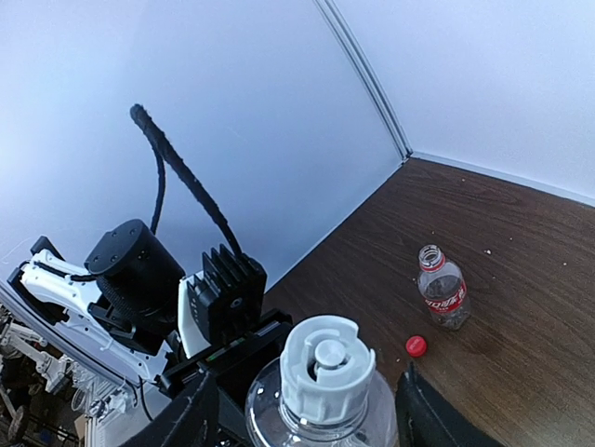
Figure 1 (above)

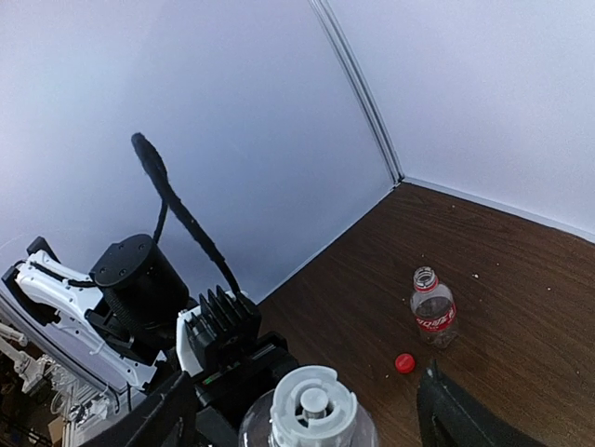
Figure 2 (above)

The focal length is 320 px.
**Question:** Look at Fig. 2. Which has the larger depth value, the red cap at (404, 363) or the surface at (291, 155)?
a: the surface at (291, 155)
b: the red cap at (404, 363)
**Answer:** a

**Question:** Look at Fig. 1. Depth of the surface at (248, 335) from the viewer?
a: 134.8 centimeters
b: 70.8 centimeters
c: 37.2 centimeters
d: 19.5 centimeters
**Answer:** d

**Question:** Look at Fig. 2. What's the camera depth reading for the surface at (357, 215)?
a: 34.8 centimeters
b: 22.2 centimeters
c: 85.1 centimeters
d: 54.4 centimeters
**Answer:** c

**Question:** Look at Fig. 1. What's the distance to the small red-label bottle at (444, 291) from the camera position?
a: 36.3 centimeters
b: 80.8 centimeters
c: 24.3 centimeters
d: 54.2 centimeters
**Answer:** a

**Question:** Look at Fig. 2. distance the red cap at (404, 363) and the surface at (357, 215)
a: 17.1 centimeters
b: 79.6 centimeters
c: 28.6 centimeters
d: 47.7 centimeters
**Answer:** d

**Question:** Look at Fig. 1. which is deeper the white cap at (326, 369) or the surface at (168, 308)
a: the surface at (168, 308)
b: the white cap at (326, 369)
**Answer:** a

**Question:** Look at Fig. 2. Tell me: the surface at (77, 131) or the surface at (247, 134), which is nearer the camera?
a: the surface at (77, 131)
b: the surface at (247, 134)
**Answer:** a

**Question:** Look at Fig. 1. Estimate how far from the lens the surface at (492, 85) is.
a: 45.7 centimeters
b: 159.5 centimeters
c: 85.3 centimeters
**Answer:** a

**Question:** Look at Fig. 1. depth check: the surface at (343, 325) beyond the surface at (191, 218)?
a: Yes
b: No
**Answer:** b

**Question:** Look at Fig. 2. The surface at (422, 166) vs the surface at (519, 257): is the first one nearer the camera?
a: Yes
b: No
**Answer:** b

